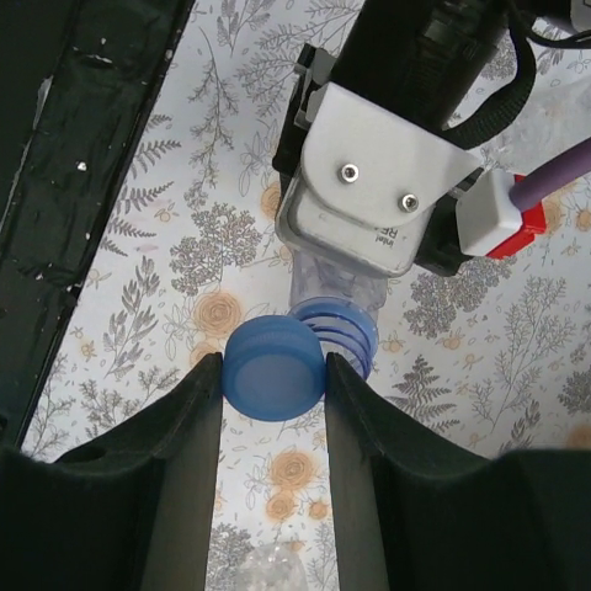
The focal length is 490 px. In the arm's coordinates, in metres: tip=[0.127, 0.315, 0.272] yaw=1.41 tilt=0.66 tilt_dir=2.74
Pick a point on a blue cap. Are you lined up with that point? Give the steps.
Blue cap: at (275, 363)
Going straight down, the gripper lands at: (275, 363)
Gap right in the picture ≈ -0.003 m
Gap up in the picture ≈ 0.006 m
Picture right, in the arm's axes = (cos(yaw), sin(yaw)) = (cos(1.41), sin(1.41)) = (0.160, 0.987)
Picture up, in the arm's axes = (-sin(yaw), cos(yaw)) = (-0.987, 0.160)
Move = gap right × picture right + gap up × picture up = -0.003 × (0.160, 0.987) + 0.006 × (-0.987, 0.160) = (-0.006, -0.002) m
Target = tip + move = (0.127, 0.315) + (-0.006, -0.002) = (0.121, 0.313) m
Length of the move = √((-0.006)² + (-0.002)²) = 0.006 m
Lined up (within 0.02 m)? 0.006 < 0.02, so yes
